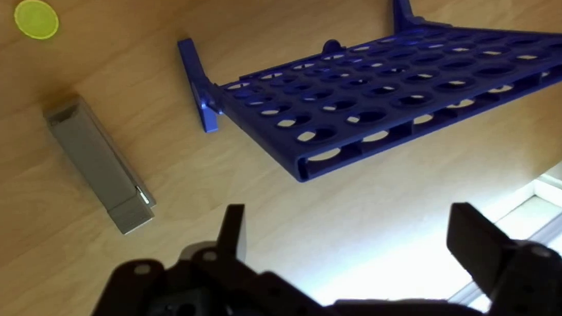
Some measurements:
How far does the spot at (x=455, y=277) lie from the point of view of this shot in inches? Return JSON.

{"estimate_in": 29.5}

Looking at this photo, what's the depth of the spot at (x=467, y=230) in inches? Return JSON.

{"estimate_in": 5.7}

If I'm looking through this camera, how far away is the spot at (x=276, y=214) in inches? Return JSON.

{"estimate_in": 20.4}

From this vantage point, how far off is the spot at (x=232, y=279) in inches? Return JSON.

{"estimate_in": 4.0}

